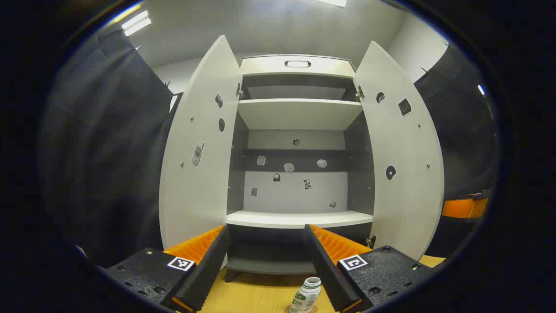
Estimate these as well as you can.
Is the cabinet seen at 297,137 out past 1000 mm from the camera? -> no
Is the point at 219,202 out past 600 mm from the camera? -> no
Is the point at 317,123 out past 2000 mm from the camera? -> no
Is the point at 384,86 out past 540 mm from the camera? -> no
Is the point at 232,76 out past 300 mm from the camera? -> yes
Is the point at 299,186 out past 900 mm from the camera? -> no
